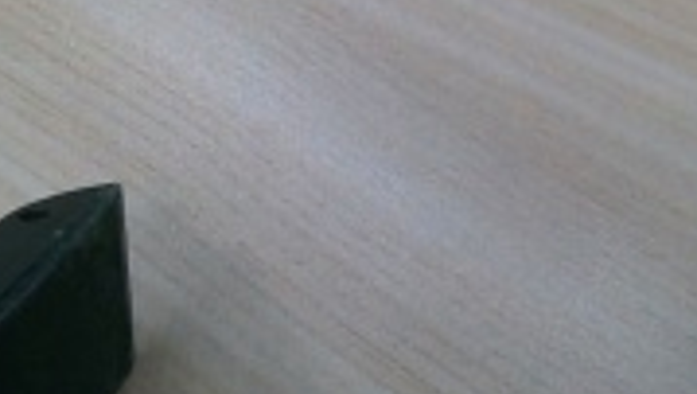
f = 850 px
- If I'm looking through this camera, how far away is pixel (157, 48)? In centimeters, please. No need to be exact.
- Depth: 13 centimetres.
- Is pixel (679, 310) out past 20 centimetres from the camera? Write 1 for yes and 0 for no.
- 0
- Is the gap between the camera and pixel (126, 29) smaller than 8 centimetres? Write 1 for yes and 0 for no.
- 0
- please estimate depth for pixel (99, 275)
In centimeters, please. No need to be exact.
- 8 centimetres, roughly.
- Which is farther away in this picture, pixel (636, 345) or pixel (75, 275)?
- Probably pixel (636, 345).
- Depth estimate for pixel (157, 173), please. In centimeters, please. No need to be exact.
- It's roughly 12 centimetres from the lens.
